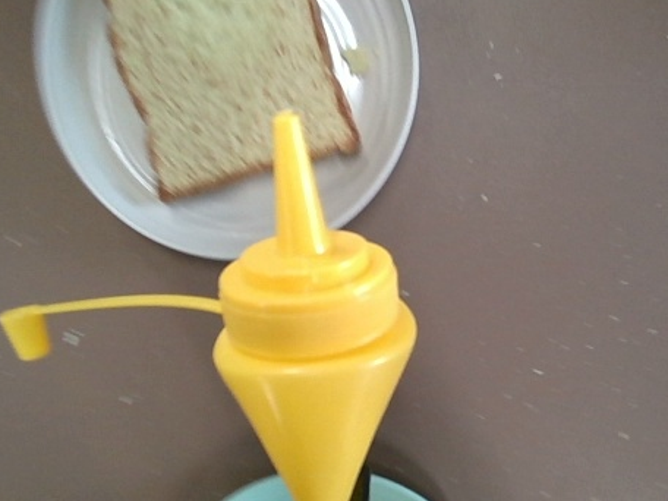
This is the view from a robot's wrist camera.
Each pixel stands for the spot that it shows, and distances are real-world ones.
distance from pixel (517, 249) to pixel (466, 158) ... 6 cm
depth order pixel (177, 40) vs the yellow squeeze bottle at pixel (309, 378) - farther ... pixel (177, 40)
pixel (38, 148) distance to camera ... 35 cm
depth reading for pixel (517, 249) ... 32 cm
